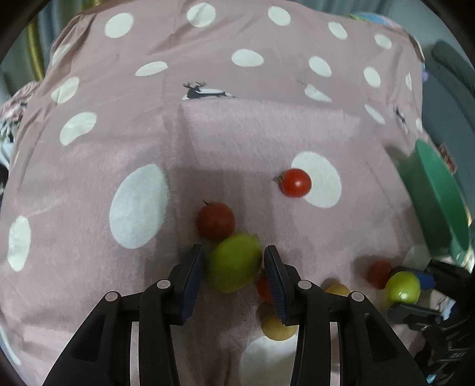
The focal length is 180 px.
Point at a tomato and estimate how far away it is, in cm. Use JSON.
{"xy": [294, 181], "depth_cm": 15.9}
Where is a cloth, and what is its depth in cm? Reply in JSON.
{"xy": [119, 158], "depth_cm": 15.5}
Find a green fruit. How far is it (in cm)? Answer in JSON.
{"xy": [233, 264], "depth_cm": 9.8}
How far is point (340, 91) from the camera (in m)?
0.317
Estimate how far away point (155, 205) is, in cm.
12.4
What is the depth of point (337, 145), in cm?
21.2
